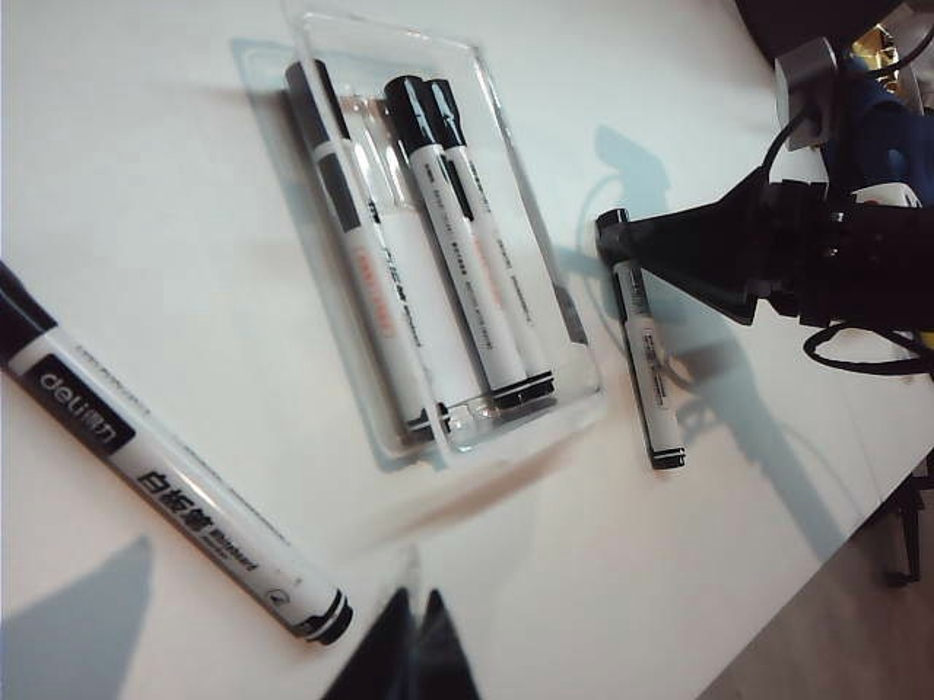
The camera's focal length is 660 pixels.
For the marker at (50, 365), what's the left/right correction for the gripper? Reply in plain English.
Measured sideways from the fingers, the position of the marker at (50, 365) is 0.095 m left.
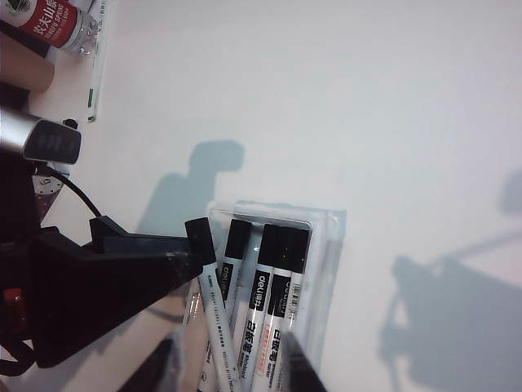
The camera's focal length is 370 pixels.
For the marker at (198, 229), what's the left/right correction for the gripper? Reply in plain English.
Measured sideways from the fingers, the position of the marker at (198, 229) is 0.039 m left.
